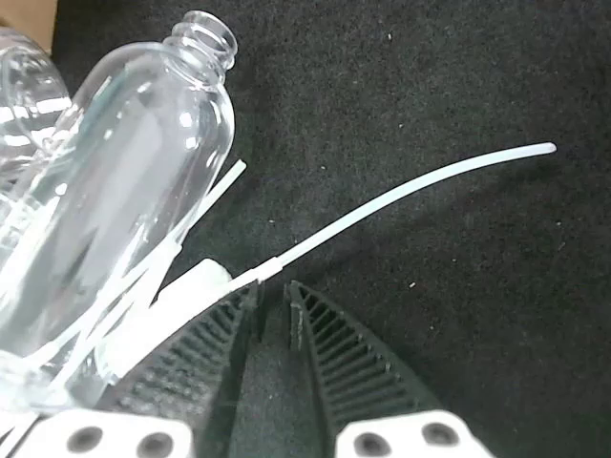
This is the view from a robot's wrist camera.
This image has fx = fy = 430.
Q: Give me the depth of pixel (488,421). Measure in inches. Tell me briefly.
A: Pixel (488,421) appears at a camera distance of 5.2 inches.
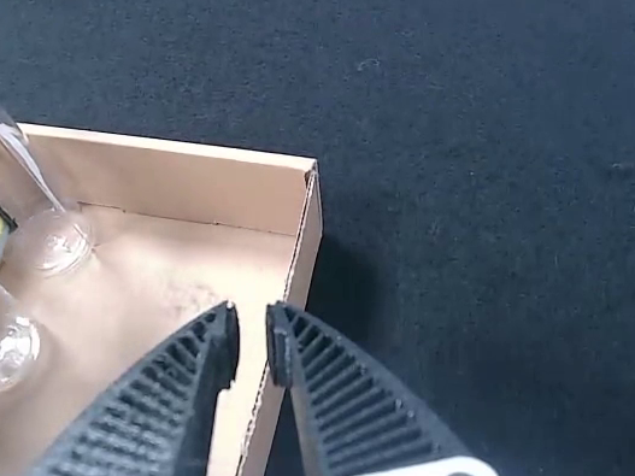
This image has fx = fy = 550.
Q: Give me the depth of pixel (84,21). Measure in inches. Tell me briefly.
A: Pixel (84,21) appears at a camera distance of 13.3 inches.
